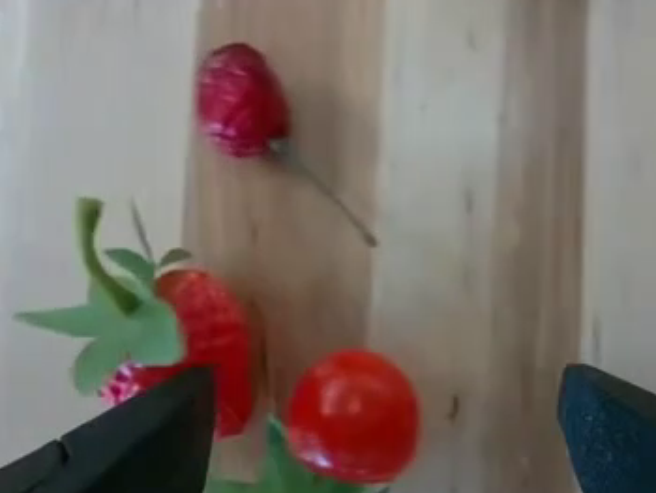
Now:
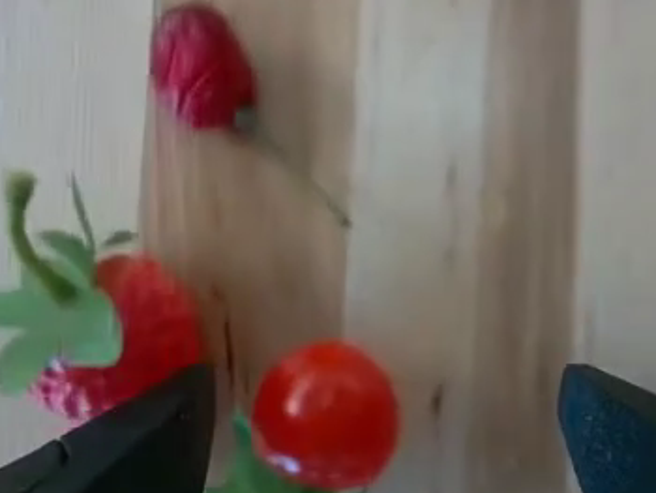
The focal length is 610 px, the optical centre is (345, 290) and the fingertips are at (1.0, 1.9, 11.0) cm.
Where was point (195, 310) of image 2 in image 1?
[243, 319]
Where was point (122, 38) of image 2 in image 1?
[165, 76]
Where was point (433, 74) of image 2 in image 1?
[452, 106]
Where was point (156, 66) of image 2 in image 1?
[199, 101]
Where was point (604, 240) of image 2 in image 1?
[609, 258]
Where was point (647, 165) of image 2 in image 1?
[649, 188]
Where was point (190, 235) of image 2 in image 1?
[229, 253]
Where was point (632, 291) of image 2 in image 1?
[635, 305]
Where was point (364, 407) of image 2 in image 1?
[389, 409]
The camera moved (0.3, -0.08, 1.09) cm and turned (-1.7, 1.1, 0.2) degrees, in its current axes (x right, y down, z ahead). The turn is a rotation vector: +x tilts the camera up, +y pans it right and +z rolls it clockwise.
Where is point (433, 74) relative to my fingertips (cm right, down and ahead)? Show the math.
In image 1: (452, 106)
Lens distortion: small, but there's too little parallax to triangulate reliably
Estimated depth ≈ 12.2 cm
Right of the camera = (x − centre x) × depth / focal length = (433 − 345) × 12.2 / 610 = 1.8 cm
Down from the camera = (y − centre y) × depth / focal length = (74 − 290) × 12.2 / 610 = -4.3 cm
From the fingertips = (right, down, depth) − fingertips = (1.8, -4.3, 12.2) − (1.0, 1.9, 11.0) = (0.8, -6.2, 1.2) cm
If I closed now, would that point be between the fingertips? no
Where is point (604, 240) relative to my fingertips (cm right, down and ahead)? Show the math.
In image 1: (609, 258)
Lens distortion: small
Without the rotation = (609, 258) rotated by (1.7, -1.1, -0.2) degrees = (596, 239)
Shift in x = 596 − 604 = -8 px, too small to triangulate
Estimated depth ≈ 11.7 cm
Right of the camera = (x − centre x) × depth / focal length = (604 − 345) × 11.7 / 610 = 5.0 cm
Down from the camera = (y − centre y) × depth / focal length = (240 − 290) × 11.7 / 610 = -1.0 cm
From the fingertips = (right, down, depth) − fingertips = (5.0, -1.0, 11.7) − (1.0, 1.9, 11.0) = (4.0, -2.9, 0.7) cm
If I closed now, would that point be between the fingertips? no
